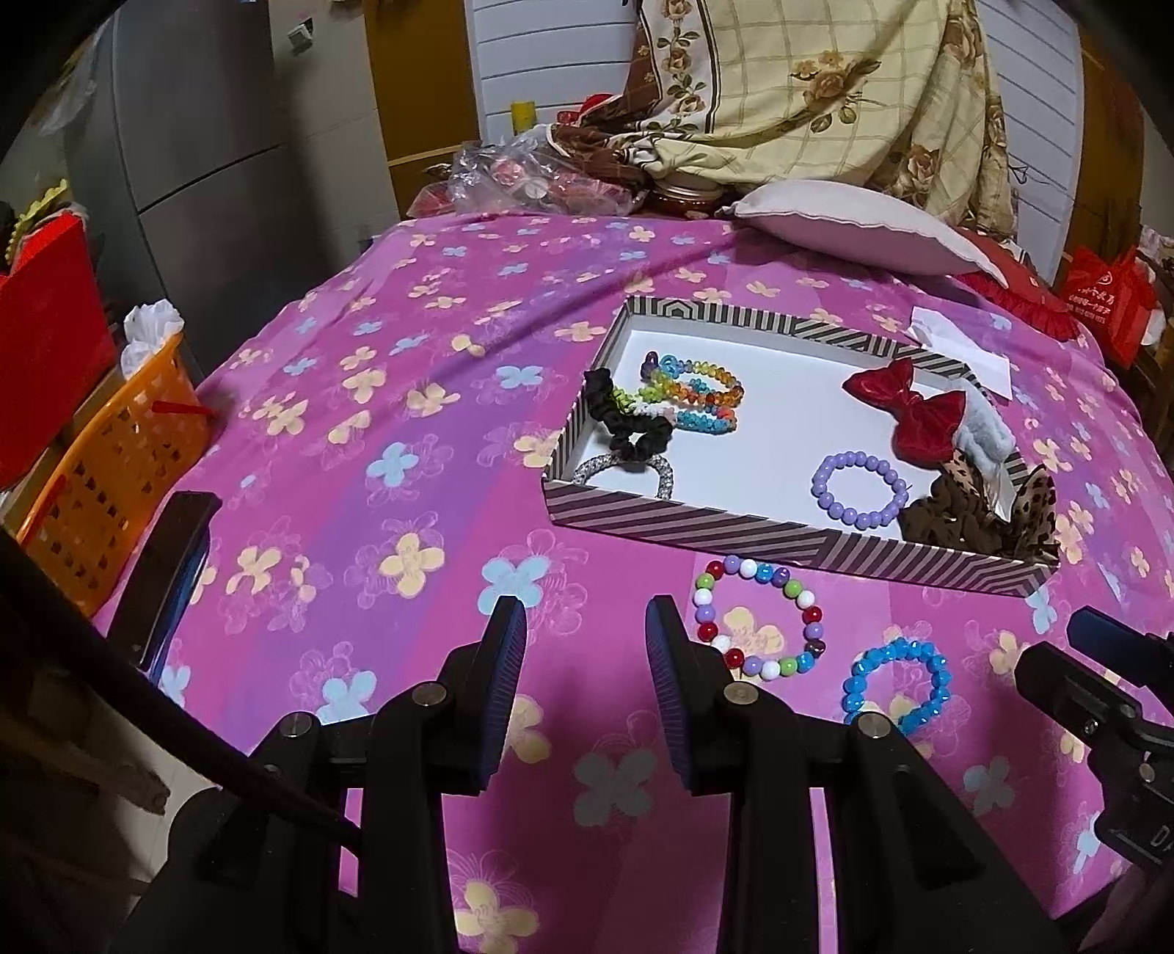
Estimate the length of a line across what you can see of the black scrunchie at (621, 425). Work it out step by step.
Actual size ~ 6.0 cm
Edges: (584, 390), (659, 453)
Apparent size = sqrt((659 - 584)**2 + (453 - 390)**2) = 98 px
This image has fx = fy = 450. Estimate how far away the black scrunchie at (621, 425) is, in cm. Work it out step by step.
Distance from the camera = focal length * actual size / apparent size = 450 * 6.0 / 98 = 27.6 cm
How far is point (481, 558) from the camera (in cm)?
24.5
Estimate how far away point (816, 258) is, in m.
0.536
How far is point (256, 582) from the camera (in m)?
0.236
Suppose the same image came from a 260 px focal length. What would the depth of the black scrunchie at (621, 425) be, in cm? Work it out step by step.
Distance from the camera = focal length * actual size / apparent size = 260 * 6.0 / 98 = 15.9 cm
